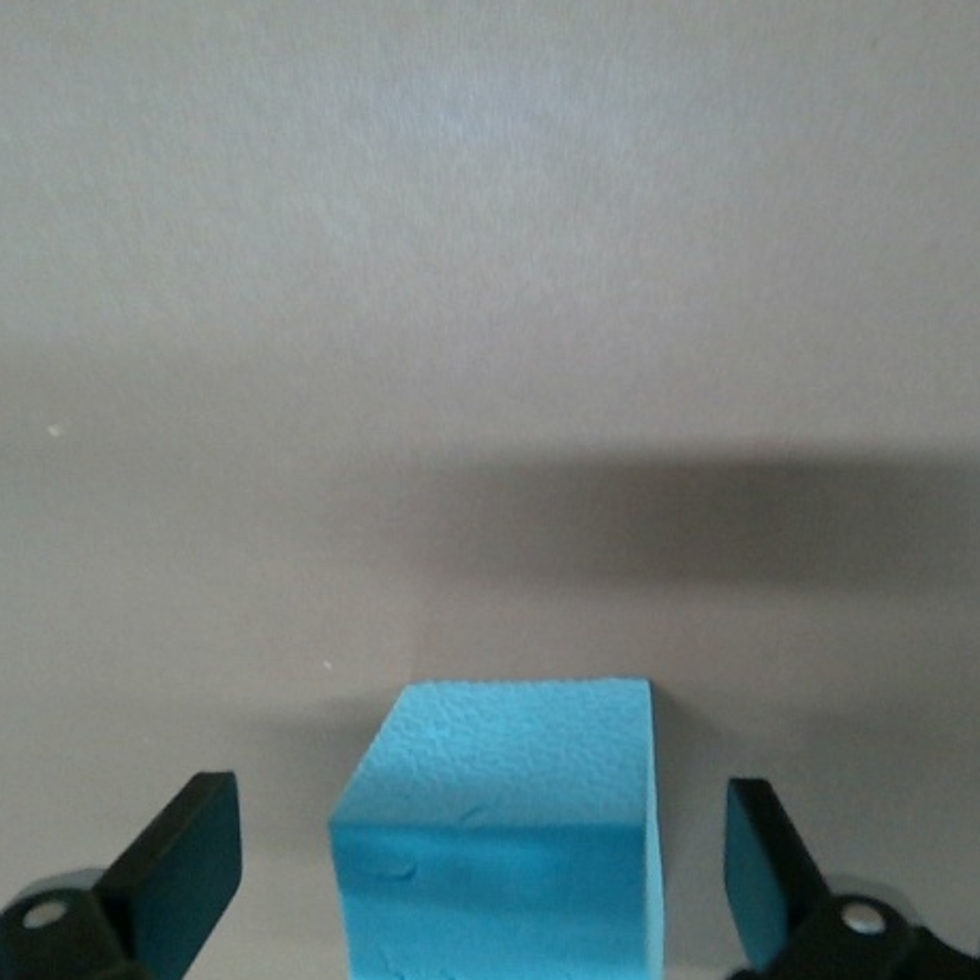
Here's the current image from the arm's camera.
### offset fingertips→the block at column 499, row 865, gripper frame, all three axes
0.1 inches to the right, 0.2 inches down, 0.7 inches back

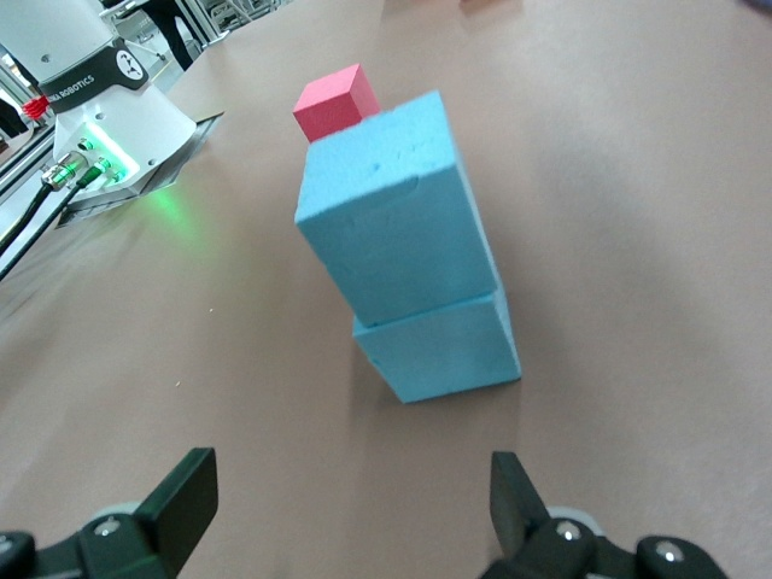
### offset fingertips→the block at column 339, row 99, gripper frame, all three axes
1.2 inches to the left, 7.9 inches up, 11.0 inches forward

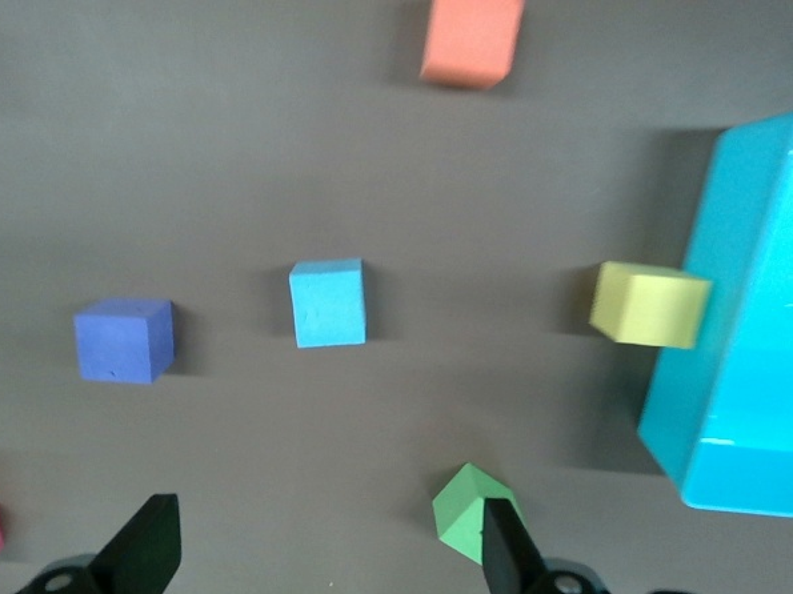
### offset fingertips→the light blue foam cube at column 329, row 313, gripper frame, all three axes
0.8 inches to the left, 1.4 inches up, 10.6 inches forward

